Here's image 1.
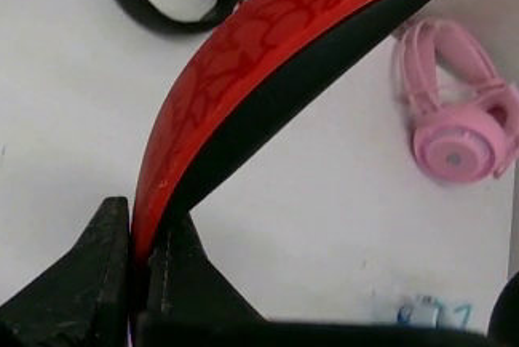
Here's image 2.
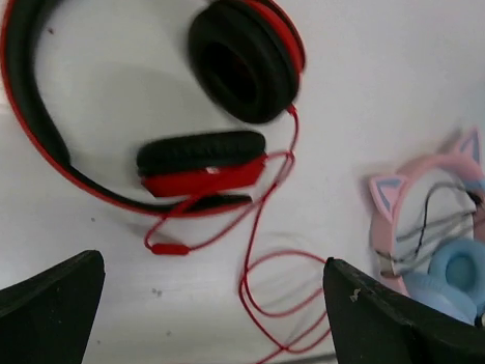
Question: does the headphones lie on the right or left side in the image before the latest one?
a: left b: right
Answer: b

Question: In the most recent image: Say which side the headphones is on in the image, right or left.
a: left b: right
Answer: b

